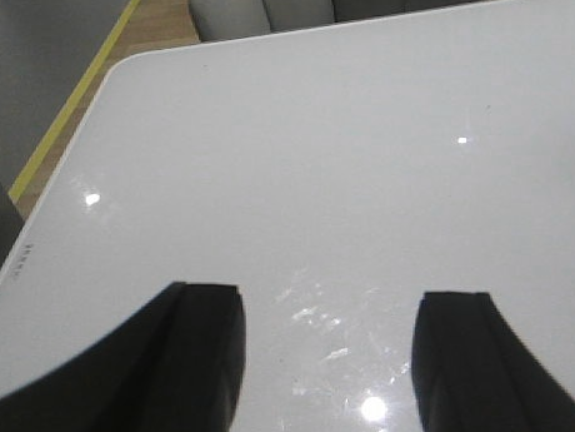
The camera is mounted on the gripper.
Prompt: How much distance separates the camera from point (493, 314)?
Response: 101 millimetres

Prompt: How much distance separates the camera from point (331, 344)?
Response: 449 millimetres

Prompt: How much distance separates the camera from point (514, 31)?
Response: 713 millimetres

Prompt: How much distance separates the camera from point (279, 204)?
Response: 576 millimetres

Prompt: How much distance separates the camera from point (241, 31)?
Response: 1017 millimetres

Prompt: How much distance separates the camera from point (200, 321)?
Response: 104 millimetres

